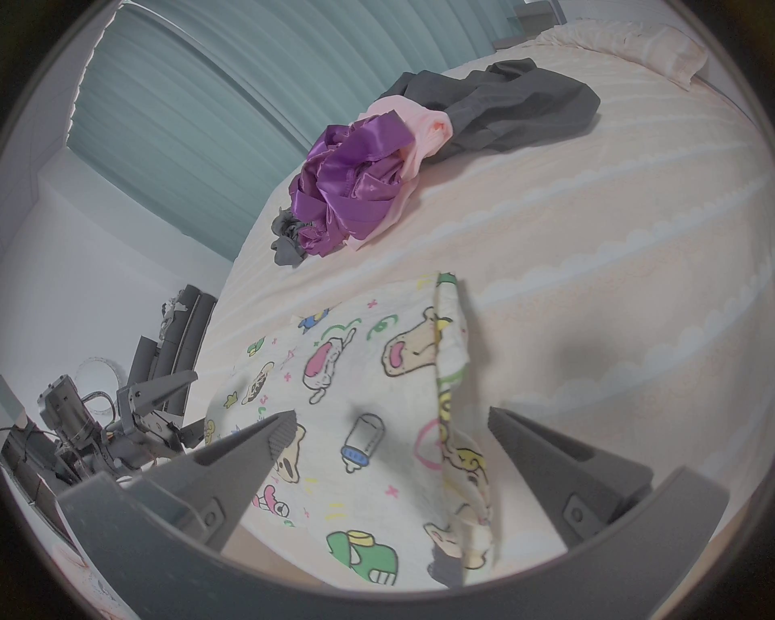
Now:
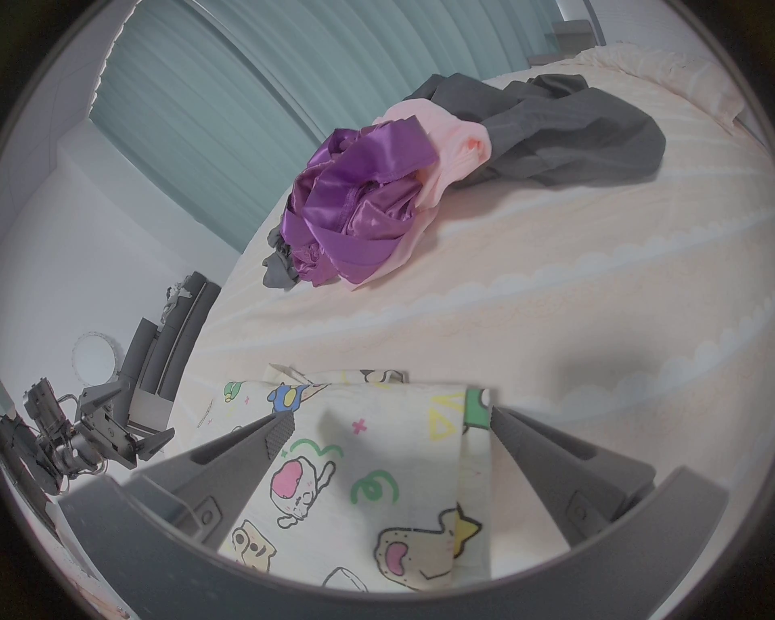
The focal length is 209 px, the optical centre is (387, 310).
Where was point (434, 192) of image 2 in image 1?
[413, 165]
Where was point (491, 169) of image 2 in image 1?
[455, 144]
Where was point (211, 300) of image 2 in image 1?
[207, 309]
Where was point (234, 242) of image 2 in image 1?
[225, 252]
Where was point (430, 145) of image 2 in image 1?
[407, 130]
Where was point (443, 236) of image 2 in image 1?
[424, 199]
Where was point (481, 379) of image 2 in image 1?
[463, 277]
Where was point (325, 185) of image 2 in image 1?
[329, 168]
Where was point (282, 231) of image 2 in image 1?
[292, 211]
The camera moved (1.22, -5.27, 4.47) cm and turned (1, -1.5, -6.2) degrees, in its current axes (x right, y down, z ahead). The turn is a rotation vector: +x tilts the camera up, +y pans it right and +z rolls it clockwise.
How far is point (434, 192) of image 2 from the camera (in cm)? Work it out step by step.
Match in image 1: (413, 165)
Lens distortion: too large to triangulate
Depth by eye ≈ 14.9 cm
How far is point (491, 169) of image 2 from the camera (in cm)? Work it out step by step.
Match in image 1: (455, 144)
Lens distortion: too large to triangulate
Depth by eye ≈ 15.4 cm
